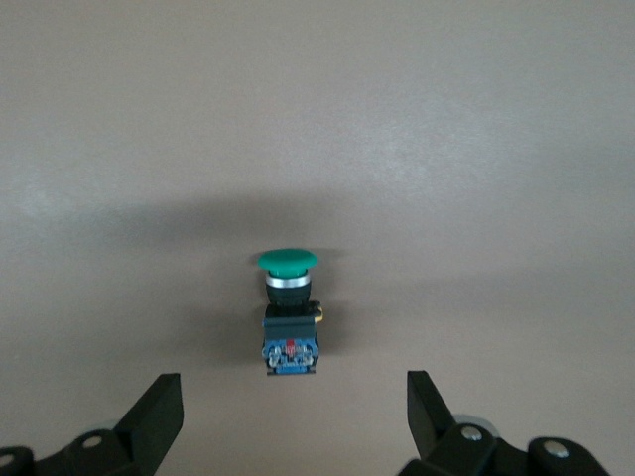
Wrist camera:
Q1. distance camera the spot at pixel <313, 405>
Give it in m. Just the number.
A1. 0.286

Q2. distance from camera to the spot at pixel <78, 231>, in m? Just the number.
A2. 0.268

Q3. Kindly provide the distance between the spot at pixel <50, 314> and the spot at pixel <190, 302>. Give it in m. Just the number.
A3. 0.104

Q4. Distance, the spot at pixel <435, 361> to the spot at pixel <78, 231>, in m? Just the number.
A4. 0.271

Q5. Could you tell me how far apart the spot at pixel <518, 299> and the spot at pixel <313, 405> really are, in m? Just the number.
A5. 0.168

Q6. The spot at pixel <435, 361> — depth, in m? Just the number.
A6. 0.280

